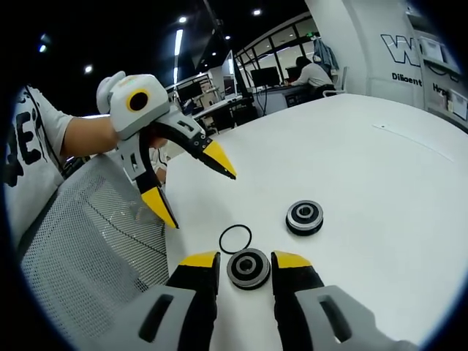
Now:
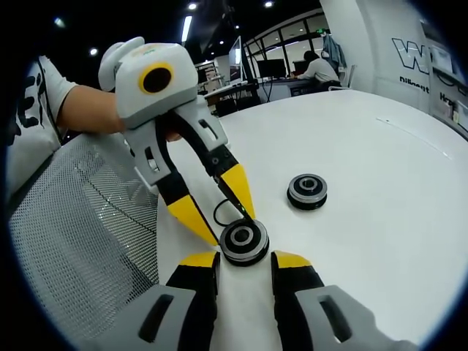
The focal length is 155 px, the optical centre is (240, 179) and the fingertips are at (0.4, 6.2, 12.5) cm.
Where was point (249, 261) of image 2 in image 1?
[252, 287]
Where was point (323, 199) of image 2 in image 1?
[320, 224]
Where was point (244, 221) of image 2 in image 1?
[248, 251]
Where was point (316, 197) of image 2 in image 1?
[313, 223]
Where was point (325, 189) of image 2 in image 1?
[321, 214]
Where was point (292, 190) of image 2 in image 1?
[290, 219]
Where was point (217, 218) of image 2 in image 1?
[222, 246]
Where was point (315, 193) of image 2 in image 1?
[312, 220]
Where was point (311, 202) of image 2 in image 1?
[309, 229]
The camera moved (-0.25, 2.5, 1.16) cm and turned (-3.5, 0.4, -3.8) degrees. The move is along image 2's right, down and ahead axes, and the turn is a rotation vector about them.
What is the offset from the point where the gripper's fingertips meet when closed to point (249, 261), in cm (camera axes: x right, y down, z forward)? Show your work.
In image 1: (252, 287)
Lens distortion: too large to triangulate
Estimated depth ~ 11.1 cm
Right of the camera ~ 0.7 cm
Down from the camera ~ 6.5 cm
Offset = (right, down, depth) - fingertips = (0.7, 6.5, 11.1) - (0.4, 6.2, 12.5) = (0.3, 0.3, -1.4) cm
Would closing now pinch that exact spot? yes
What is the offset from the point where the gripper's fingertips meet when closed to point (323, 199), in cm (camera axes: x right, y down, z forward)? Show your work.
In image 1: (320, 224)
Lens distortion: too large to triangulate
Estimated depth ~ 13.8 cm
Right of the camera ~ 8.2 cm
Down from the camera ~ 2.0 cm
Offset = (right, down, depth) - fingertips = (8.2, 2.0, 13.8) - (0.4, 6.2, 12.5) = (7.8, -4.2, 1.3) cm
Would closing now pinch that exact spot? no
